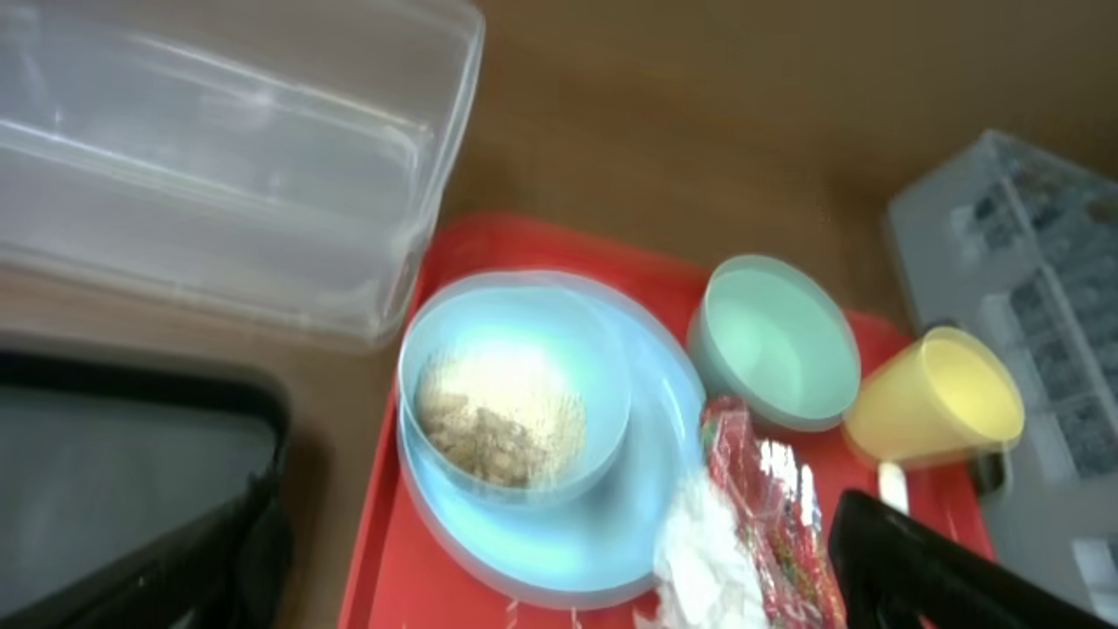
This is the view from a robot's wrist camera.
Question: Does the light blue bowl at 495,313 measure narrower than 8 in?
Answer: Yes

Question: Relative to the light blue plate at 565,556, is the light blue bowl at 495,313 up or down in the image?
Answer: Up

